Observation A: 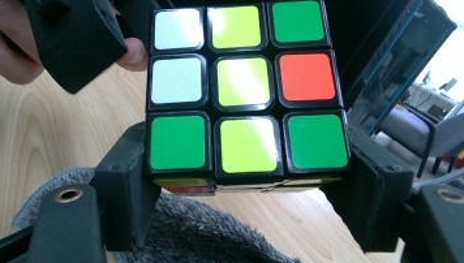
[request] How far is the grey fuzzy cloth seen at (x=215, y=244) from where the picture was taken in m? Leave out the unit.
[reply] 0.178
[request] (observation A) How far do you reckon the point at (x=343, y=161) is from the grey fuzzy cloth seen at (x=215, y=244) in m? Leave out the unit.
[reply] 0.123
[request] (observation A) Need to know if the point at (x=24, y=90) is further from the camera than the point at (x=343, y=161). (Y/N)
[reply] Y.
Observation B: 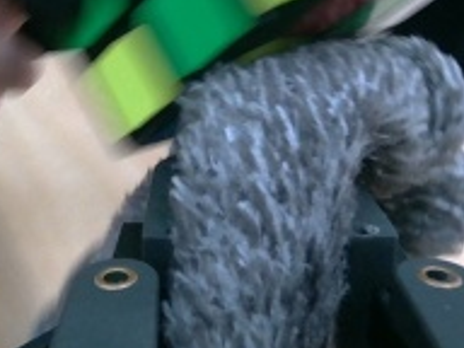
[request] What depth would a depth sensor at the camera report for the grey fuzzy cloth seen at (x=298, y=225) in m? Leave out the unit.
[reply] 0.075
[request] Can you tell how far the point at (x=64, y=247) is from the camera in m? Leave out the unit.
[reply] 0.271
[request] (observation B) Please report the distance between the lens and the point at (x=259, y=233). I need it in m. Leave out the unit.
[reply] 0.073
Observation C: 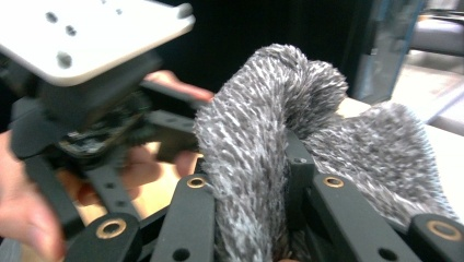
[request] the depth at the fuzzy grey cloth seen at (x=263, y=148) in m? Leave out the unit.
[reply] 0.076
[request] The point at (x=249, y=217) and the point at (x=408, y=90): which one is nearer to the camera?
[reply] point at (x=249, y=217)
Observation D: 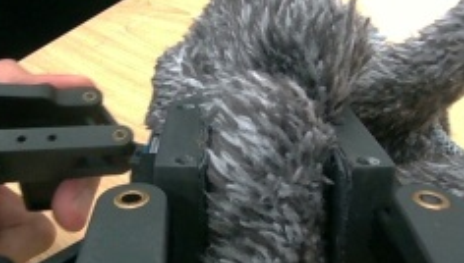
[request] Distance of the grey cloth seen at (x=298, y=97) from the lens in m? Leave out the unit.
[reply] 0.083
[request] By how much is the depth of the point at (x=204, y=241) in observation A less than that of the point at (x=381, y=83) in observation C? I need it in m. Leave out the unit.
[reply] 1.478
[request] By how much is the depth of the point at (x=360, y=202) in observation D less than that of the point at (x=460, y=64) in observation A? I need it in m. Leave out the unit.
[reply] 3.620
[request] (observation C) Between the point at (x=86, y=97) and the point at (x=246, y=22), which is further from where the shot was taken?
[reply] point at (x=246, y=22)
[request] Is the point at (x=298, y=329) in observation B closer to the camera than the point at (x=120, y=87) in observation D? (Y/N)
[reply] Y.
